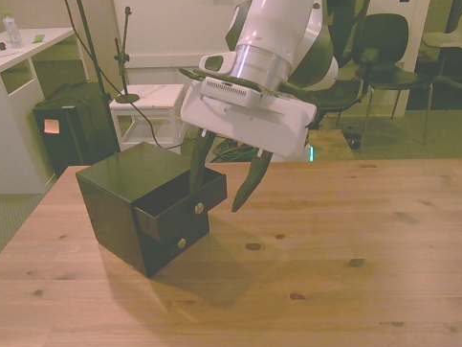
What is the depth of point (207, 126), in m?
0.561
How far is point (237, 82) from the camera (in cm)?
52.9
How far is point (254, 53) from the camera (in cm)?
50.5
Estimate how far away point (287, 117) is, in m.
0.506
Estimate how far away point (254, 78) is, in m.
0.507
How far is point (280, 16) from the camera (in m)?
0.498
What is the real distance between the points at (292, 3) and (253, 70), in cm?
10.0
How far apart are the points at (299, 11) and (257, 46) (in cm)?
7.3
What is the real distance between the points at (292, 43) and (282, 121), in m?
0.109
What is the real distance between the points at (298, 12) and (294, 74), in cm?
12.4
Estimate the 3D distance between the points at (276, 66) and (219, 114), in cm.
10.7
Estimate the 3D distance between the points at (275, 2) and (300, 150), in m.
0.200
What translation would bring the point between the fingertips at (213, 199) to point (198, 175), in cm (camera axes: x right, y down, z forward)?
-2.5, -3.7, 1.6
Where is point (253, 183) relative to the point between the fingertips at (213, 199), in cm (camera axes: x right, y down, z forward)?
5.8, -2.4, -3.5
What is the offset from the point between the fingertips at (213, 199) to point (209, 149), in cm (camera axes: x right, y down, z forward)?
-0.8, -7.8, 1.4
